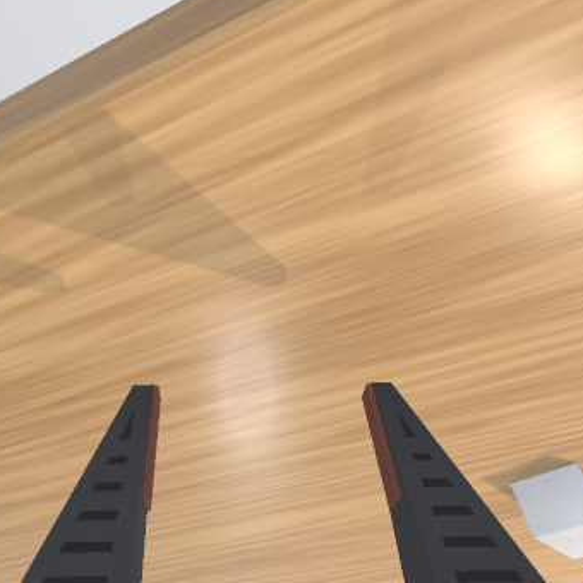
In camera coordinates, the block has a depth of 7 inches.
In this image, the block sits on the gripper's right.
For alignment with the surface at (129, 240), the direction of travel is left.
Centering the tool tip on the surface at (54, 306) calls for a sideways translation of 2 inches to the left.
